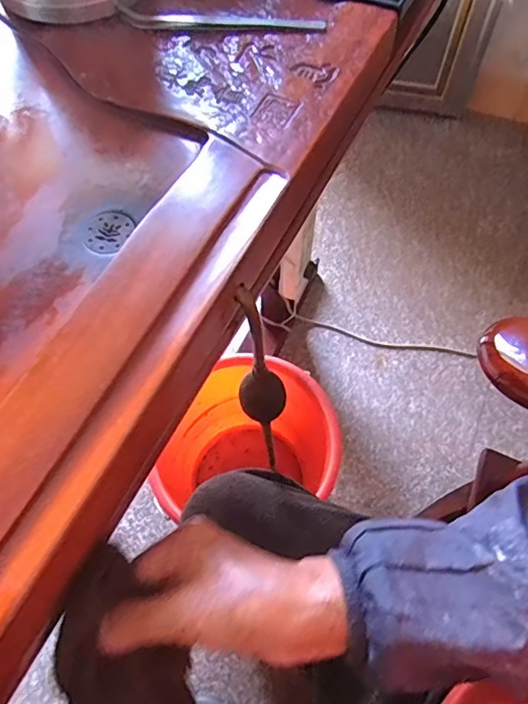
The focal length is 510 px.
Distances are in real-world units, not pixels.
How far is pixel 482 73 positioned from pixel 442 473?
1.159 meters

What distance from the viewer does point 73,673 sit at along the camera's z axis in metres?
0.261

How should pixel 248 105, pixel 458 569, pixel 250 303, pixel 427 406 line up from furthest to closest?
pixel 427 406
pixel 248 105
pixel 250 303
pixel 458 569

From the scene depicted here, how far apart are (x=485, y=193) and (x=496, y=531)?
132.3 centimetres

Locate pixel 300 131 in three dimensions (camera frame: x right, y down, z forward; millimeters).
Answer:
(26, -158, 363)

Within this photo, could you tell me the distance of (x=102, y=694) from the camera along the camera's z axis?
0.266 m

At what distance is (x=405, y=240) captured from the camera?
1.357 metres

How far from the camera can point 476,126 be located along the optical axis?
1.542 metres

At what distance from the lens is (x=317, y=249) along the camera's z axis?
131.5 cm

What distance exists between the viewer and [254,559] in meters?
0.293

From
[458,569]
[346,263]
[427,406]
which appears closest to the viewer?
[458,569]

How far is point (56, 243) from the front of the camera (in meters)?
0.336

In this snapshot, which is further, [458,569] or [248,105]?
[248,105]

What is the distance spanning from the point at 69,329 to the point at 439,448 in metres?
0.925

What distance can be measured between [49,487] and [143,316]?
0.344ft

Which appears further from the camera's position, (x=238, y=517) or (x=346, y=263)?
(x=346, y=263)

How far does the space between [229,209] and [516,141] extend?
1.497 meters

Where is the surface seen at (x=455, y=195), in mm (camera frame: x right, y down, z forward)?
(519, -426, 1387)

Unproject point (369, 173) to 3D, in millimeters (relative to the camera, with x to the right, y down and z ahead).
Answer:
(298, -507, 1441)

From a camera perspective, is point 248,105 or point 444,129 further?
point 444,129

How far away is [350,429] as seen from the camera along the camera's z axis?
1.080 meters

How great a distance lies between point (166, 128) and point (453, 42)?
1.363 metres

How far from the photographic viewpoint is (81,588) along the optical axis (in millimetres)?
279
